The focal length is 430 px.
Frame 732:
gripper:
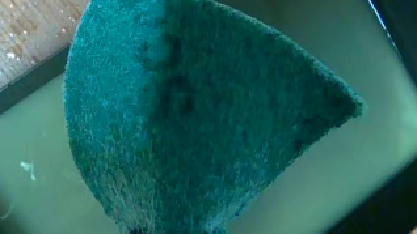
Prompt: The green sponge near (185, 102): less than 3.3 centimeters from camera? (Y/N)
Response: N

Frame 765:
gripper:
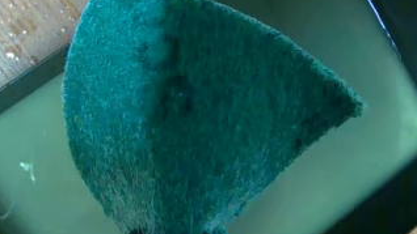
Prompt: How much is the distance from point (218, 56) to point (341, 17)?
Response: 20.3 centimeters

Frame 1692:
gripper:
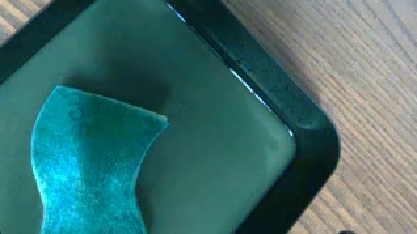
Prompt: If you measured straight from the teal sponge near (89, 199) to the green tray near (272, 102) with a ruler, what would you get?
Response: 13.8 centimeters

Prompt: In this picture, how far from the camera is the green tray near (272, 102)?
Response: 29.3 centimeters

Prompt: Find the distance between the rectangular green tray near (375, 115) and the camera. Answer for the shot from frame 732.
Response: 28.0 centimeters

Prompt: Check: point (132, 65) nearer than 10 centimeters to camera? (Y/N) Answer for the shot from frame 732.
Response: Y

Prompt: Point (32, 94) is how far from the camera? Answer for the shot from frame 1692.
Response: 24.4 centimeters

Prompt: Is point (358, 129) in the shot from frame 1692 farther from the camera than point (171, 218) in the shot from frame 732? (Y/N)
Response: Y

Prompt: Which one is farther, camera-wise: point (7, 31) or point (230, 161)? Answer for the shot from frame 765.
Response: Point (7, 31)

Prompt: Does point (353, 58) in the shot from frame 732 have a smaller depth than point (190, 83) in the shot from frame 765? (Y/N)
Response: N

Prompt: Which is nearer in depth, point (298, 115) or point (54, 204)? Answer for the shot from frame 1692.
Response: Point (54, 204)

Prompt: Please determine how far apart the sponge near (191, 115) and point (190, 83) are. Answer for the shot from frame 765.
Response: 0.6 centimeters

